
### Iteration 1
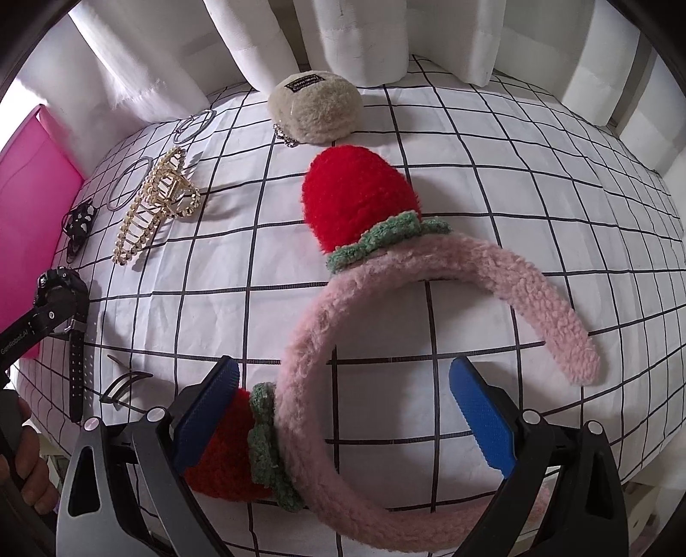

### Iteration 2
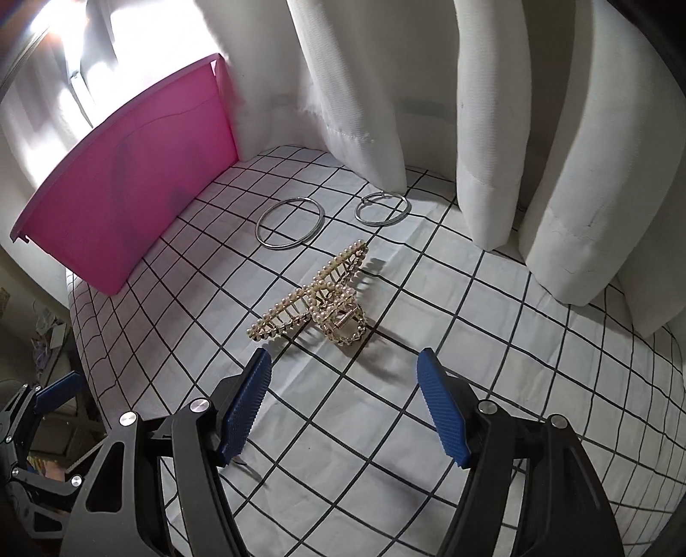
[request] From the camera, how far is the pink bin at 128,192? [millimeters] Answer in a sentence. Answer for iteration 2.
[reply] It's roughly 218 millimeters from the lens.
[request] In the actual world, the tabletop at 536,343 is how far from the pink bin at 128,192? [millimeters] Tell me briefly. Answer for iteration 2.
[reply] Looks like 434 millimeters.
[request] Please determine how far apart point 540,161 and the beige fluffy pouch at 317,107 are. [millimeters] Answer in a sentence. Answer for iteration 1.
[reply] They're about 170 millimeters apart.
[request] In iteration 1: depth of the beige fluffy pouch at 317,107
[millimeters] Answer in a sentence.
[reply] It's roughly 136 millimeters from the lens.
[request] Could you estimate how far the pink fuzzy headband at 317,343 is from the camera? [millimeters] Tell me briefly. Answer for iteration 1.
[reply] Approximately 96 millimeters.
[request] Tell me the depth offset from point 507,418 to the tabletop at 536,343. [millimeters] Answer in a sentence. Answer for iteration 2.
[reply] It's 92 millimeters farther away.
